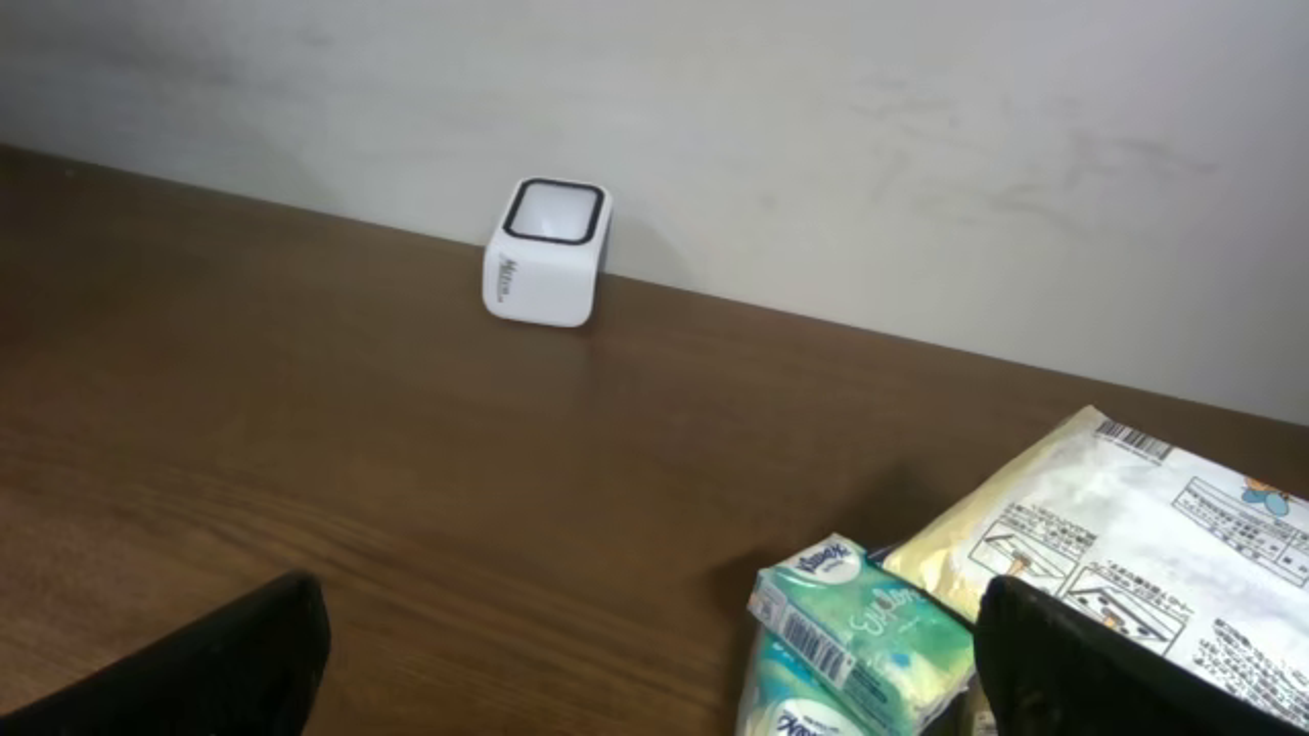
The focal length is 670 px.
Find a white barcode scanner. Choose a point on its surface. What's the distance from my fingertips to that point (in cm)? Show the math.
Where the fingertips would meet: at (647, 609), depth ≈ 9.5 cm
White barcode scanner: at (547, 242), depth ≈ 53.3 cm
Ahead = object depth - fingertip depth = 53.3 - 9.5 = 43.8 cm
Right of the fingertips ≈ -8.1 cm
Down from the fingertips ≈ -13.4 cm
Straight-line distance = √(ahead² + right² + down²) = √(43.8² + (-8.1)² + (-13.4)²) = 46.5 cm
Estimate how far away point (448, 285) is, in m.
0.592
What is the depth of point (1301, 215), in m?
0.494
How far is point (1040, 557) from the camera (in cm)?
23.5
